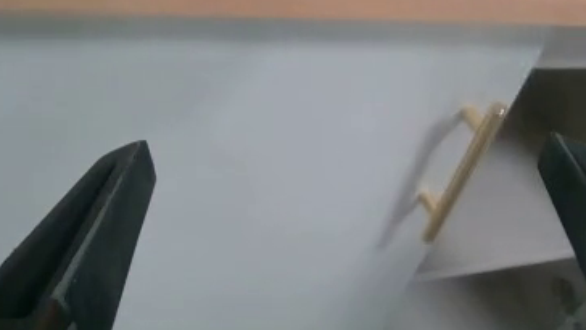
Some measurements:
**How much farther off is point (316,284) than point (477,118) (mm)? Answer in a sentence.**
The front-to-back separation from point (477,118) back to point (316,284) is 128 mm.

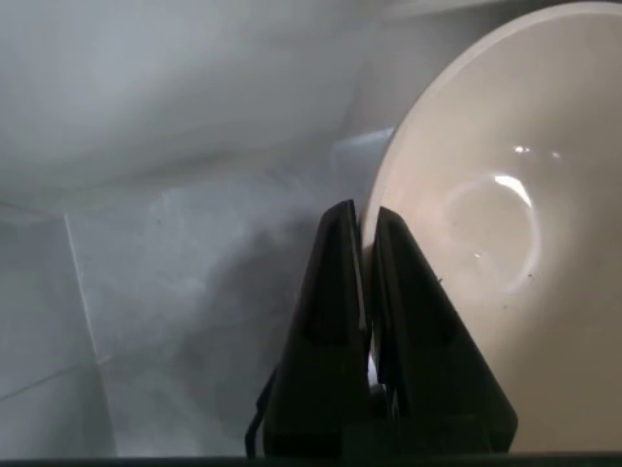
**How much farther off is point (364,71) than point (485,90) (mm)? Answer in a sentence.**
The front-to-back separation from point (485,90) back to point (364,71) is 272 mm.

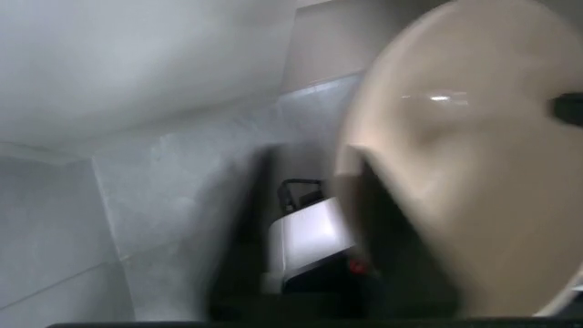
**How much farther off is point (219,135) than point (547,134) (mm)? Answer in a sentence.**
The front-to-back separation from point (547,134) back to point (219,135) is 571 mm.

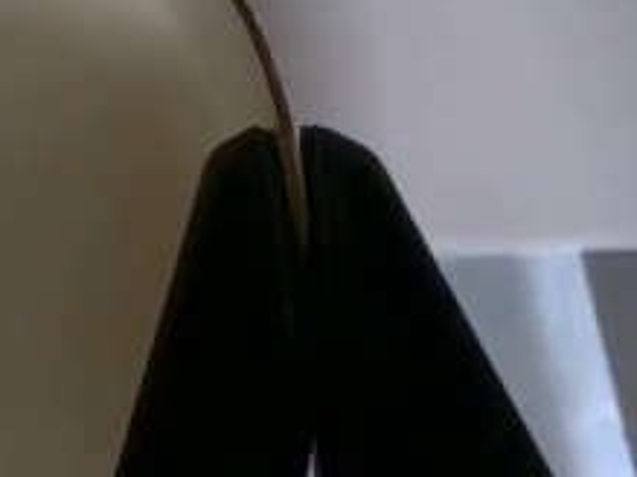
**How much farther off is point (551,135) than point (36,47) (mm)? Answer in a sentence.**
The front-to-back separation from point (36,47) back to point (551,135) is 66 mm.

